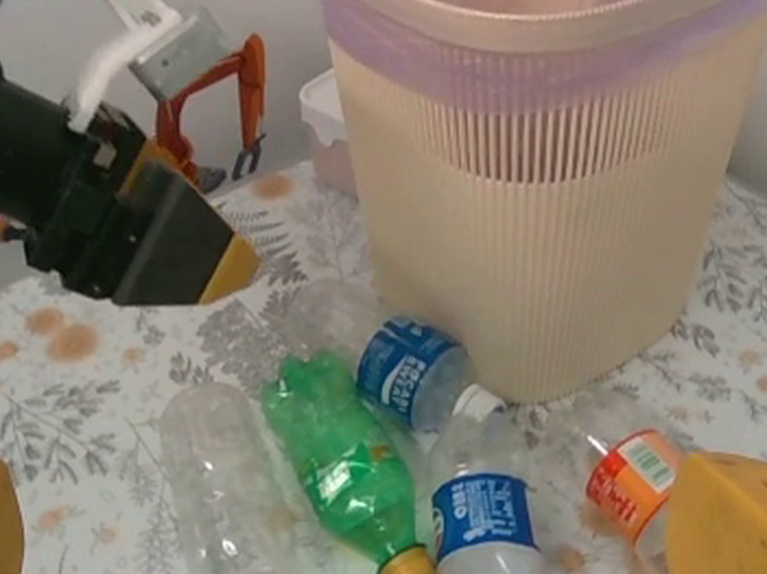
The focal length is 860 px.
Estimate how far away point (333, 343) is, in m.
0.650
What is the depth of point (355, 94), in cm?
54.5
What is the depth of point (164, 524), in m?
0.540
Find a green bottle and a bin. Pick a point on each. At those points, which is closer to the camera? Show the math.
Green bottle: at (359, 483), depth ≈ 49.4 cm
Bin: at (518, 25), depth ≈ 40.5 cm
Comparison: 40.5 < 49.4
Answer: bin
